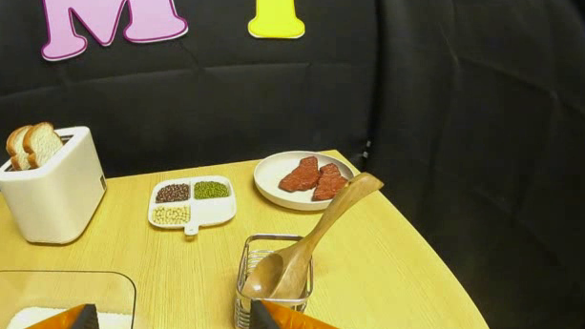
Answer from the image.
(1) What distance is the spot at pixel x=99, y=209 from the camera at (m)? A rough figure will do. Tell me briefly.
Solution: Approximately 0.50 m.
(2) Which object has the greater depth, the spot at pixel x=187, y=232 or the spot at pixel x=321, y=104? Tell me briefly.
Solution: The spot at pixel x=321, y=104 is deeper.
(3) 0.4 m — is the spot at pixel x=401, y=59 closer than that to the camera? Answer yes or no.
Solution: No
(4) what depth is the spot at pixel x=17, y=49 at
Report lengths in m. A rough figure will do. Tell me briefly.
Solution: Roughly 0.44 m.
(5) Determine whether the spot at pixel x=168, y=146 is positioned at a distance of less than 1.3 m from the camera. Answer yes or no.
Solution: Yes
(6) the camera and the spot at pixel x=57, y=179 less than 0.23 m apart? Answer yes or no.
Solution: No
